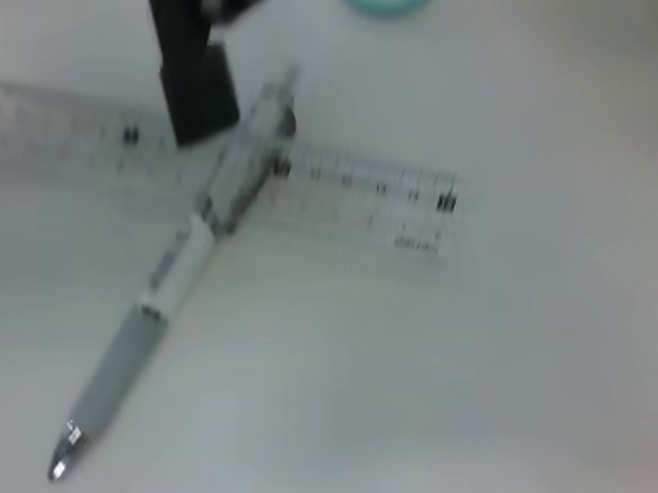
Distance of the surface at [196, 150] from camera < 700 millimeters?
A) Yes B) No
A)
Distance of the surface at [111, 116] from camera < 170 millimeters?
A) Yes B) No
B)
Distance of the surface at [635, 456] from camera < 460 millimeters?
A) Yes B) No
A)
